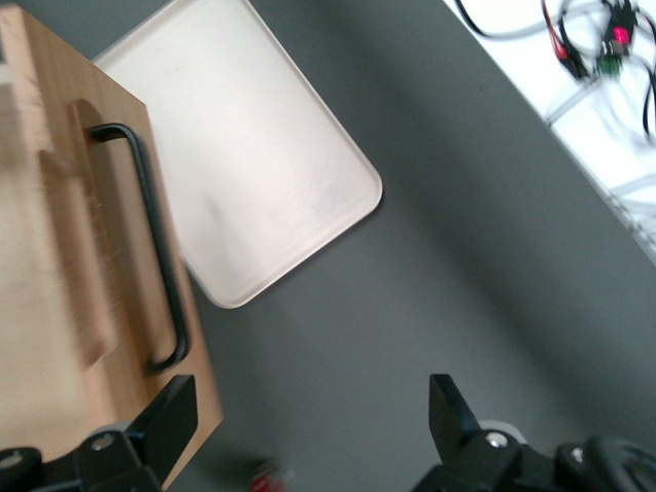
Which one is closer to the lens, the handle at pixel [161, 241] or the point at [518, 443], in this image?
the point at [518, 443]
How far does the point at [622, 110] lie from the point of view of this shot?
494 mm
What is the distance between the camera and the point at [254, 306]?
529 mm
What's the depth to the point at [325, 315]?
523 mm
